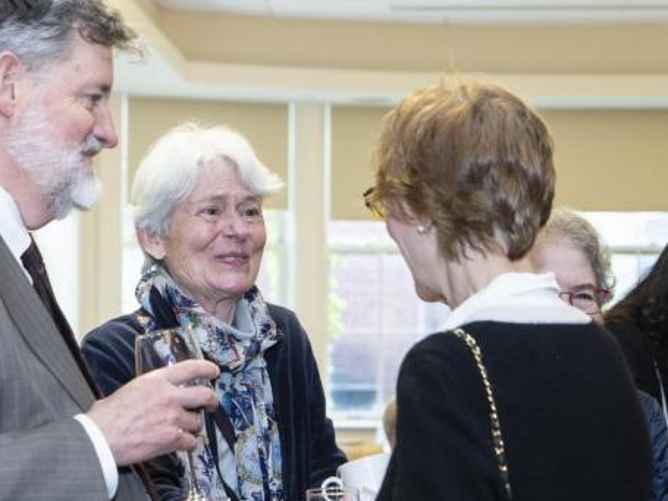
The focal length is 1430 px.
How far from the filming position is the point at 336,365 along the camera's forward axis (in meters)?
12.6

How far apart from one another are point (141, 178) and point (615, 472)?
4.82 feet

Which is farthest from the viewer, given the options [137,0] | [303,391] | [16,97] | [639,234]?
[639,234]

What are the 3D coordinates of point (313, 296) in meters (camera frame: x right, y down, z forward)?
(-0.17, 0.39, 12.12)

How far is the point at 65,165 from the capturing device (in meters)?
1.97

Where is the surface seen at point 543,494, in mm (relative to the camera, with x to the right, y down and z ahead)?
(237, 275, 1616)

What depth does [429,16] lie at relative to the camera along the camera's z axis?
11.1 metres

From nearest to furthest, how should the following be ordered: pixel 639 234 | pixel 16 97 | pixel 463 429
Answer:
pixel 463 429 → pixel 16 97 → pixel 639 234

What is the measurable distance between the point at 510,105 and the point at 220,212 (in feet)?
3.73

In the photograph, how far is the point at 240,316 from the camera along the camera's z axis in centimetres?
279

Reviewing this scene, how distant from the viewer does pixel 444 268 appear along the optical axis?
1777 millimetres

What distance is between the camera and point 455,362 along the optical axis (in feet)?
5.27

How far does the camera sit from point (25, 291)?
1.87 m

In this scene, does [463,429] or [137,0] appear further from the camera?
[137,0]

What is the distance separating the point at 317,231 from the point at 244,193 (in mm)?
9297

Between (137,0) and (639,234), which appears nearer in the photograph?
(137,0)

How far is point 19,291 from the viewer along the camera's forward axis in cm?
187

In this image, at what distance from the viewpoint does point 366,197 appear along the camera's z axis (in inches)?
73.4

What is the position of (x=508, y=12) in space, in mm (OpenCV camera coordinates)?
(1333, -1815, 10957)

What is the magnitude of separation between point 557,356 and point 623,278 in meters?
11.3

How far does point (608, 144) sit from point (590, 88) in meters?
0.92

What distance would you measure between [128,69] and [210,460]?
782cm

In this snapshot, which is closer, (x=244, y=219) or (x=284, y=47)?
(x=244, y=219)
